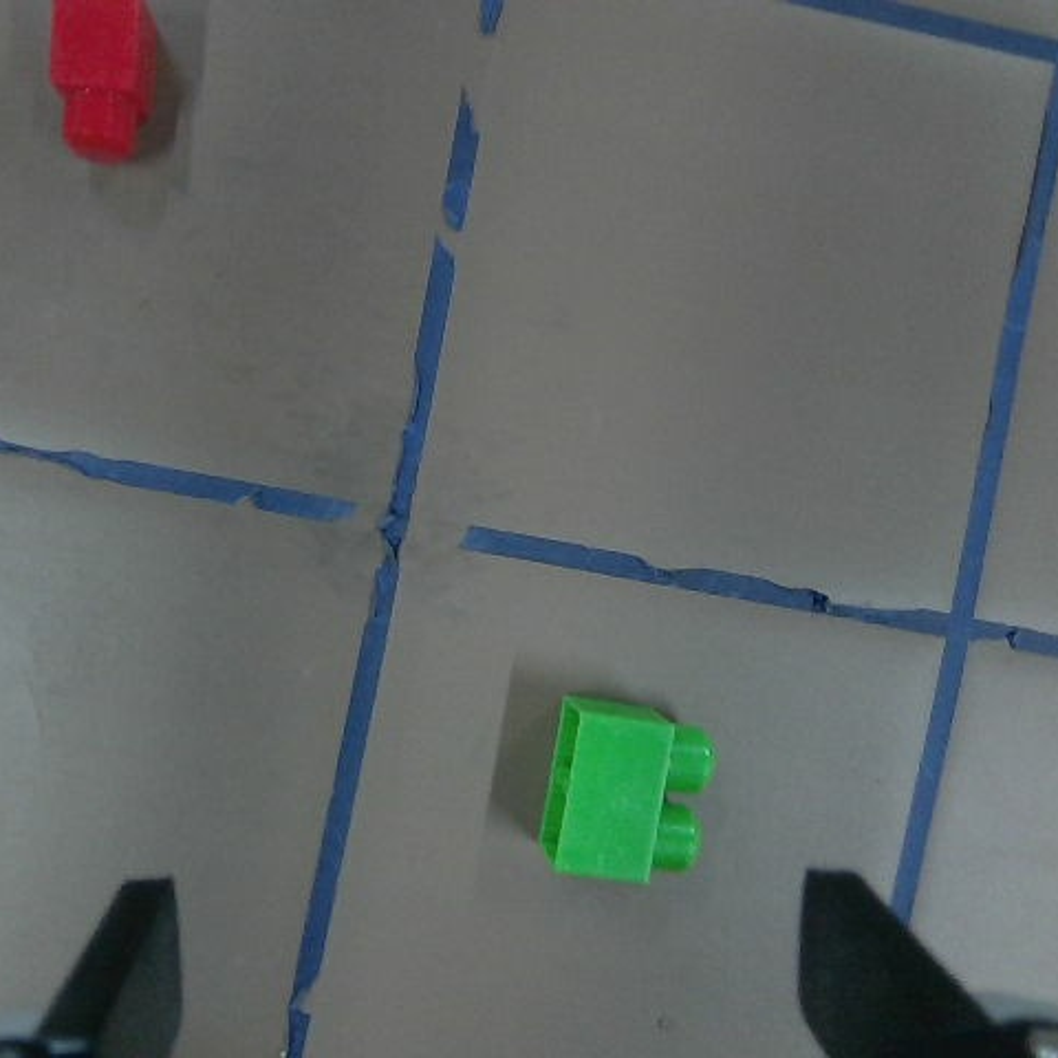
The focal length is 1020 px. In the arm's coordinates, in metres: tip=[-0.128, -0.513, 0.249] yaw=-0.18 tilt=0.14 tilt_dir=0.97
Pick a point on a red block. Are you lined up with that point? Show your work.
Red block: pixel (102, 38)
Where the gripper would land: (407, 693)
Error right in the image ≈ -0.106 m
Error up in the image ≈ 0.243 m
Image right, in the arm's axes = (cos(yaw), sin(yaw)) = (cos(-0.18), sin(-0.18)) = (0.984, -0.179)
Image up, in the arm's axes = (-sin(yaw), cos(yaw)) = (0.179, 0.984)
Move = error right * image right + error up * image up = -0.106 * (0.984, -0.179) + 0.243 * (0.179, 0.984) = (-0.061, 0.258) m
Goal = tip + move = (-0.128, -0.513) + (-0.061, 0.258) = (-0.189, -0.255) m
Distance to move = sqrt((-0.061)^2 + 0.258^2) = 0.265 m
Lined up (within 0.02 m)? 0.265 >= 0.02, so no
